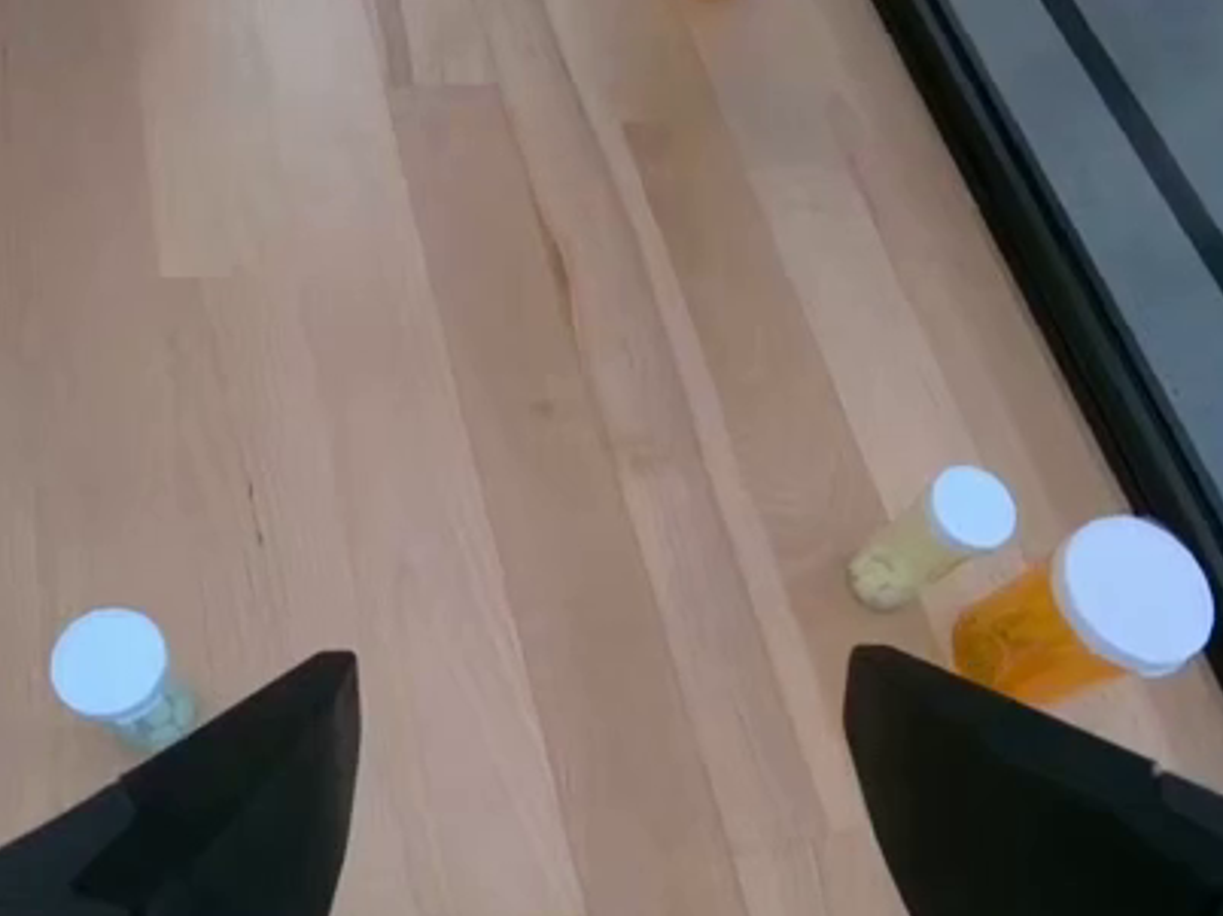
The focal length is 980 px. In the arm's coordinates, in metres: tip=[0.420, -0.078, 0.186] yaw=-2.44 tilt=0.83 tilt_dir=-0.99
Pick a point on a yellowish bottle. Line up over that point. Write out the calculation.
Yellowish bottle: pixel (959, 521)
Where the gripper would land: (485, 891)
Error right in the image ~ 0.132 m
Error up in the image ~ 0.097 m
Image right, in the arm's axes = (cos(yaw), sin(yaw)) = (cos(-2.44), sin(-2.44)) = (-0.764, -0.645)
Image up, in the arm's axes = (-sin(yaw), cos(yaw)) = (0.645, -0.764)
Move = error right * image right + error up * image up = 0.132 * (-0.764, -0.645) + 0.097 * (0.645, -0.764) = (-0.038, -0.159) m
Goal = tip + move = (0.420, -0.078) + (-0.038, -0.159) = (0.382, -0.237) m
Distance to move = sqrt((-0.038)**2 + (-0.159)**2) = 0.163 m
Lined up before the move (within 0.02 m)? 0.163 >= 0.02, so no
